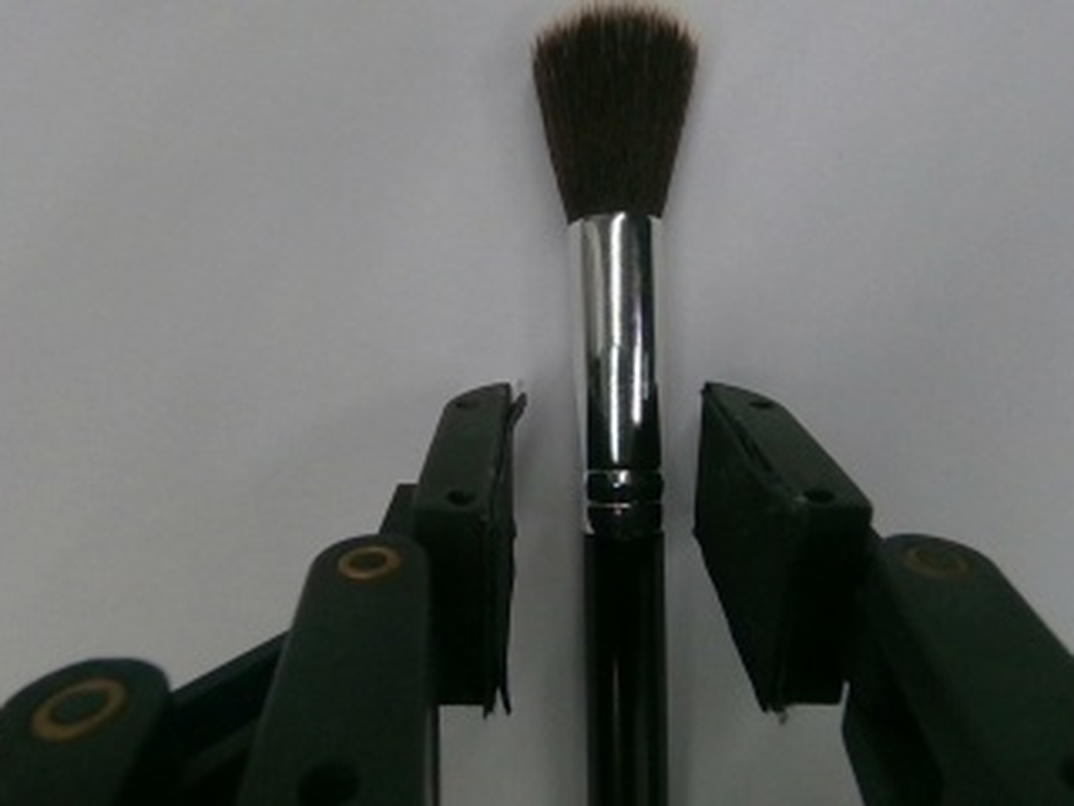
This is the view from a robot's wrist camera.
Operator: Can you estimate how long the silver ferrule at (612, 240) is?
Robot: Probably 4.0 centimetres.
